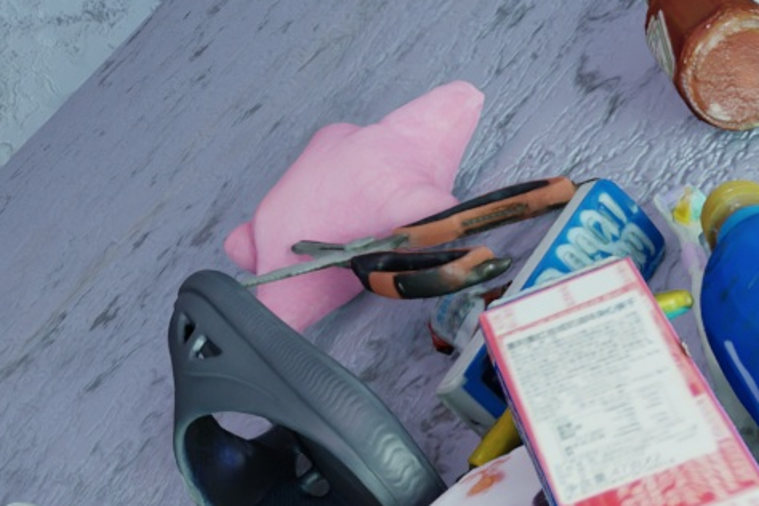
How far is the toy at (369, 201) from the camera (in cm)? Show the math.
Edge pixels: (256, 294), (479, 89)
Physical size across the view ≈ 18.2 cm
Size in pixels = √((479 − 256)² + (294 − 89)²) = 303 px
Focal length ≈ 1470 px
Distance from the camera = focal length × physical size / size in pixels = 1470 × 18.2 / 303 = 88.3 cm
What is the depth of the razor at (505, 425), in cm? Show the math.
Edge pixels: (468, 463), (685, 289)
Physical size across the view ≈ 10.3 cm
Size in pixels = √((685 − 468)² + (463 − 289)²) = 278 px
Distance from the camera = focal length × physical size / size in pixels = 1470 × 10.3 / 278 = 54.5 cm
